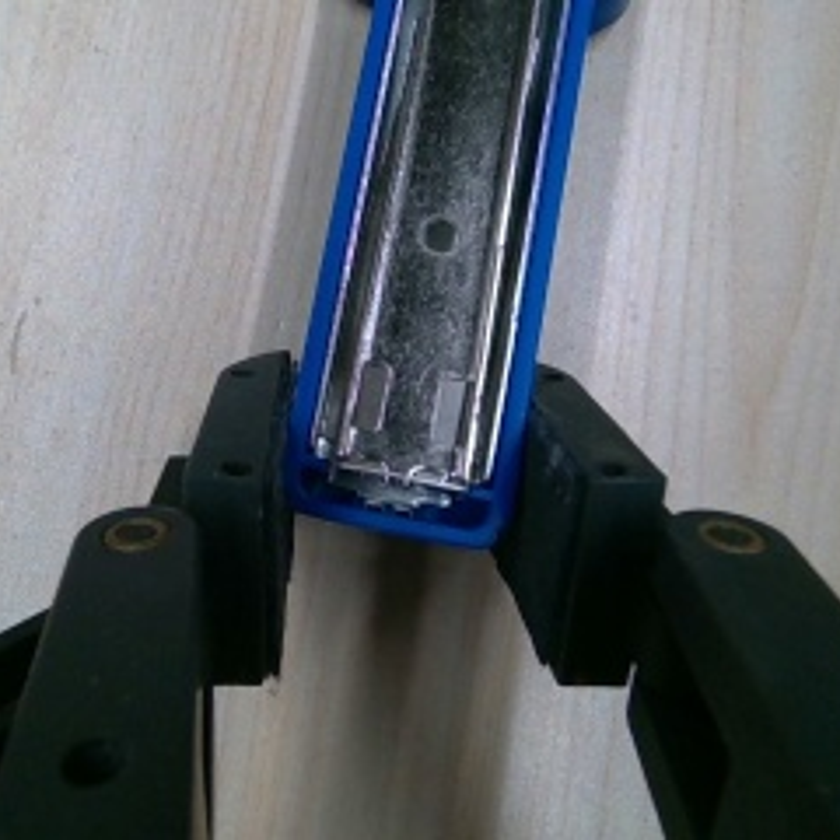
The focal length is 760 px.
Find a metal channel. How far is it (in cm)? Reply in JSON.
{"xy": [439, 225], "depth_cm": 9.3}
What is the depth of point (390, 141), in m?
0.094
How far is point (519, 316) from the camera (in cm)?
9.0
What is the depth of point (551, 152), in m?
0.092
